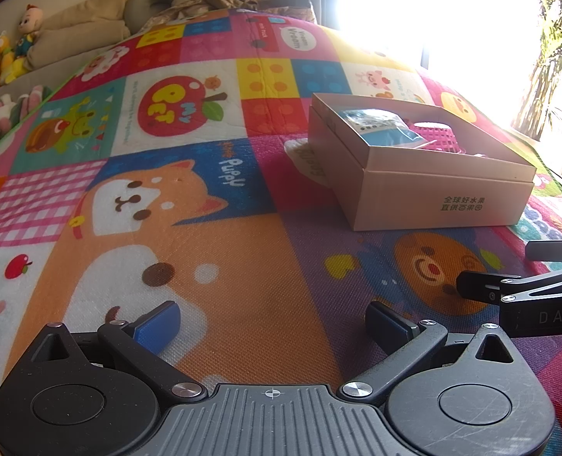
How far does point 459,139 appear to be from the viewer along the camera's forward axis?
317 mm

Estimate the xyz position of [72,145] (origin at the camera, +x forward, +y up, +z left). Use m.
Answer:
(0.352, 0.132, 0.322)

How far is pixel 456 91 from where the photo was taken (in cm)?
56.9

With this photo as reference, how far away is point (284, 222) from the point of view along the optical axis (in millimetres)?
226

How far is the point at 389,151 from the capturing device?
180 mm

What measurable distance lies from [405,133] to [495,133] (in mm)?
473

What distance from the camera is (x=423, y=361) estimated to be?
2.87 inches

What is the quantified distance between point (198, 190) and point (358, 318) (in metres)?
0.188

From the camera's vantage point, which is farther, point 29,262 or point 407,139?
point 407,139

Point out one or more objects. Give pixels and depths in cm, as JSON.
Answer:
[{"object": "white scrap", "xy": [304, 156], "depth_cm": 33.1}, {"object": "box", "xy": [441, 196], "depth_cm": 20.2}]

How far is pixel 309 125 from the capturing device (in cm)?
34.9

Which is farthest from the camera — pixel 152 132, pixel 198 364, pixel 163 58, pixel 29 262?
pixel 163 58

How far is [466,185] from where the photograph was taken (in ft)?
0.648

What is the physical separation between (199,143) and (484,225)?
353mm

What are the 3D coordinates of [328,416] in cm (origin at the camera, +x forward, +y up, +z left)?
(5.0, -3.9, -1.0)

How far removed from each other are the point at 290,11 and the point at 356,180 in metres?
0.674

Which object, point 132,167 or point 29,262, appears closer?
point 29,262

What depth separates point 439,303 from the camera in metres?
0.160
